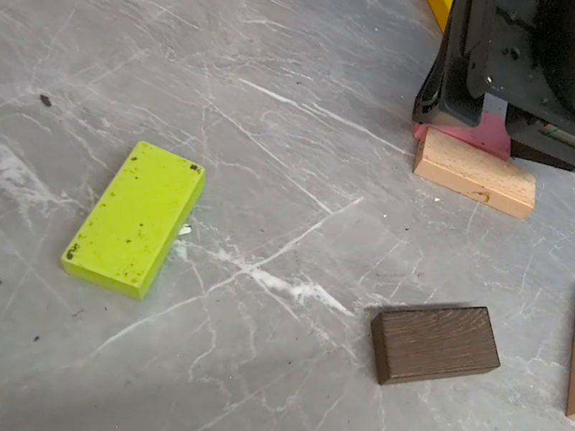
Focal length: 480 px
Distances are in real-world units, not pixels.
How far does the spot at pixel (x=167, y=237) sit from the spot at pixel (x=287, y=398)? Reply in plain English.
It comes to 3.2 inches.
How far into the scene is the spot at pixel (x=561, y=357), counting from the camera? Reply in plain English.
The spot at pixel (x=561, y=357) sits about 9.4 inches away.
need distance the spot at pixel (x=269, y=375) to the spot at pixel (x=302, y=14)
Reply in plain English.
About 8.3 inches, straight-line.
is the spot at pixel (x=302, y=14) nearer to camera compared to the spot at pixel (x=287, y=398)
No.
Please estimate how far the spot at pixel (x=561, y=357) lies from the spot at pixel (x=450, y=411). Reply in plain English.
About 3.1 inches apart.
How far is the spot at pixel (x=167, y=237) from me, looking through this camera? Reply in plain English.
Roughly 8.9 inches from the viewpoint.
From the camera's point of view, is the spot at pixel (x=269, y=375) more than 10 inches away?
No.
